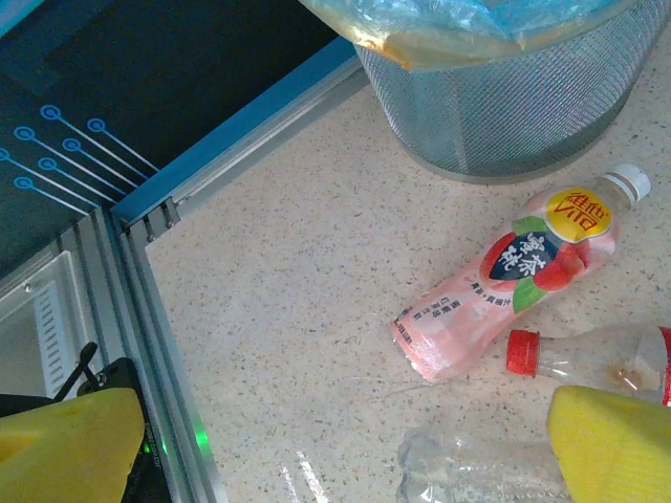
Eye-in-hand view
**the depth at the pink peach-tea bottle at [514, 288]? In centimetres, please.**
27.3 centimeters

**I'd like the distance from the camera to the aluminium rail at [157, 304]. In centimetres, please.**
45.6 centimeters

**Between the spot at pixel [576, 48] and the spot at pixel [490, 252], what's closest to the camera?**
The spot at pixel [576, 48]

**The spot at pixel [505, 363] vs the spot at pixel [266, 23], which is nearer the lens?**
The spot at pixel [505, 363]

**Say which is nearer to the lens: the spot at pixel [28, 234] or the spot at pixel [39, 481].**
The spot at pixel [39, 481]

